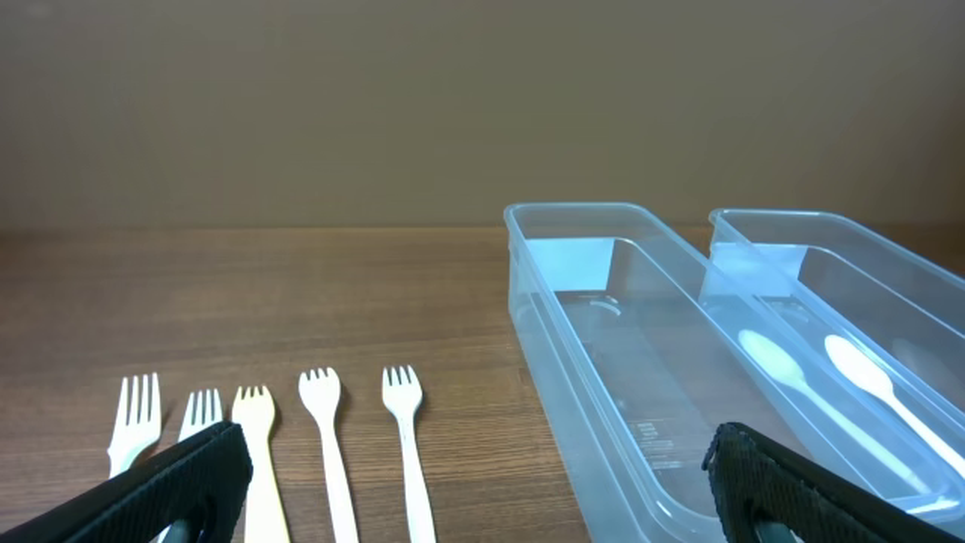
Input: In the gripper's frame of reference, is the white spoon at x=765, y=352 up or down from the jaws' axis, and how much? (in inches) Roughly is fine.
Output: It's 5 in down.
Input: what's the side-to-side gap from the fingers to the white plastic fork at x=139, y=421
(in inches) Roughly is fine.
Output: Estimate: 9 in left.
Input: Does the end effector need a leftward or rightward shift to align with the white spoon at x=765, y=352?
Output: From what I can see, right.
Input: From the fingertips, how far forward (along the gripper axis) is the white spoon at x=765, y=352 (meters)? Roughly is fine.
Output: About 0.20 m along the axis.
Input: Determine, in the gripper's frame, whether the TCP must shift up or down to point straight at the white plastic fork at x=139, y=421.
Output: Move the gripper down.
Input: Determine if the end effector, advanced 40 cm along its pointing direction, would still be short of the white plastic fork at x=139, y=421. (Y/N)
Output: N.
